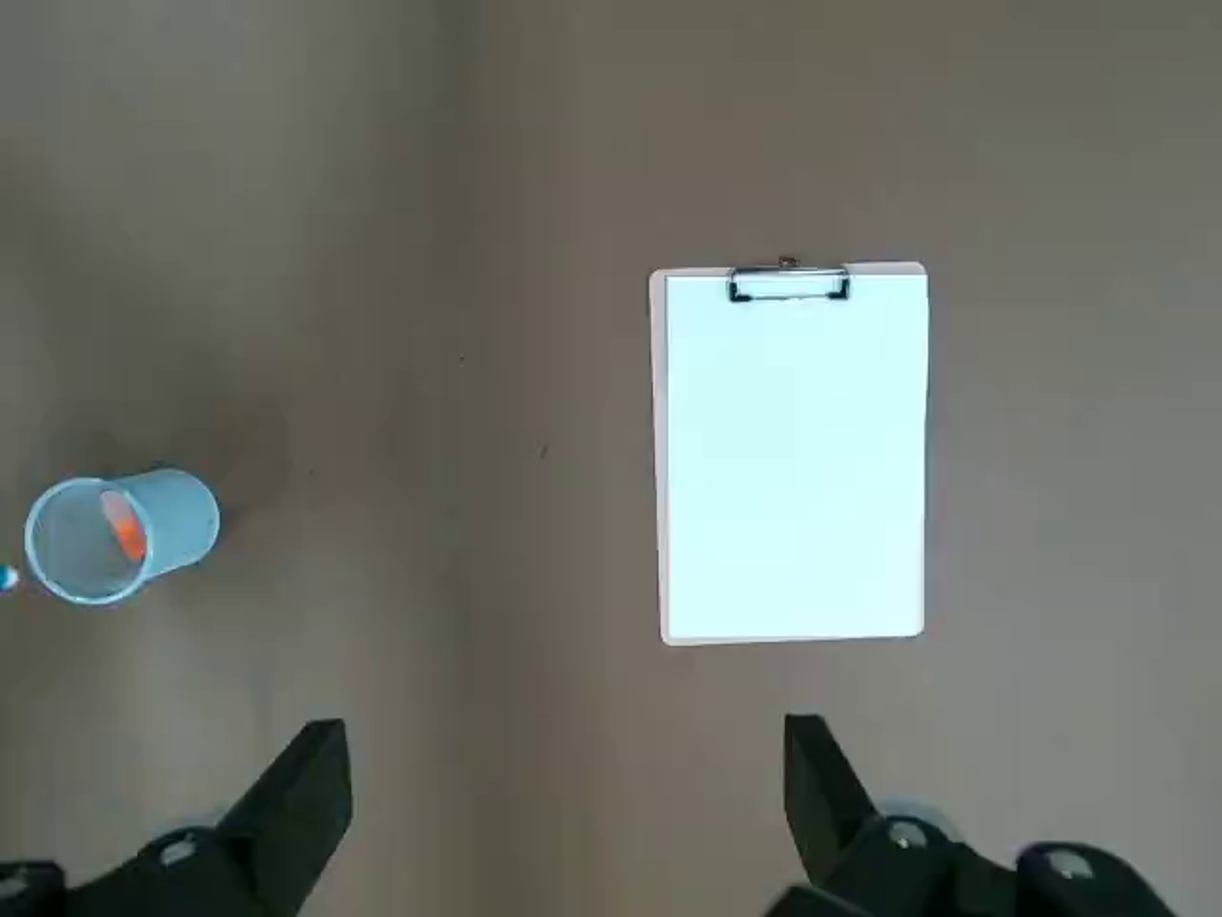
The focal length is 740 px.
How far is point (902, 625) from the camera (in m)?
0.620
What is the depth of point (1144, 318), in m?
0.596
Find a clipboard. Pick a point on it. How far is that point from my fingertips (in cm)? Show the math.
Where the fingertips would meet: pixel (573, 721), depth ≈ 15.6 cm
Clipboard: pixel (791, 367), depth ≈ 59.9 cm
Ahead = object depth - fingertip depth = 59.9 - 15.6 = 44.3 cm
Right of the fingertips ≈ 15.3 cm
Down from the fingertips ≈ -13.1 cm
Straight-line distance = √(ahead² + right² + down²) = √(44.3² + 15.3² + (-13.1)²) = 48.7 cm
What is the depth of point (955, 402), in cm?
60.2
